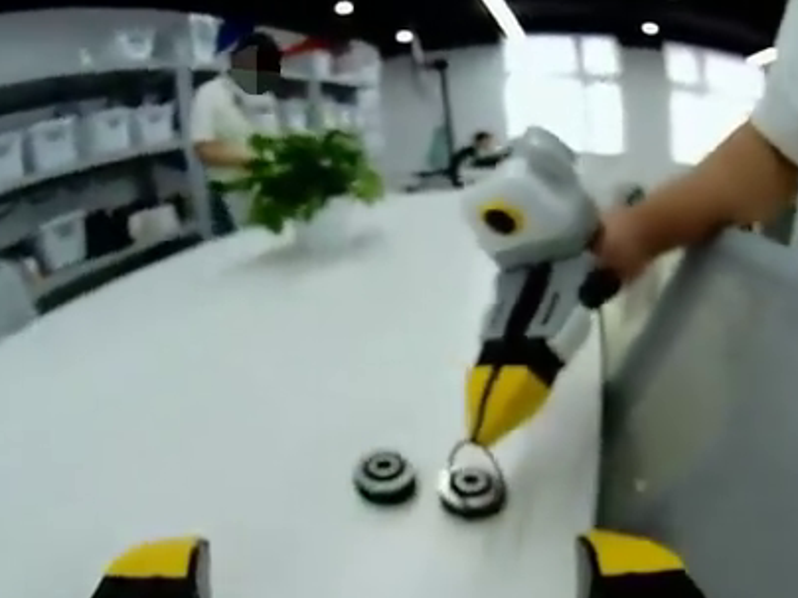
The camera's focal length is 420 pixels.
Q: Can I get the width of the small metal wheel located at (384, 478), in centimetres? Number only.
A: 4.1
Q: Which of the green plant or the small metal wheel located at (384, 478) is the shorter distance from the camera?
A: small metal wheel
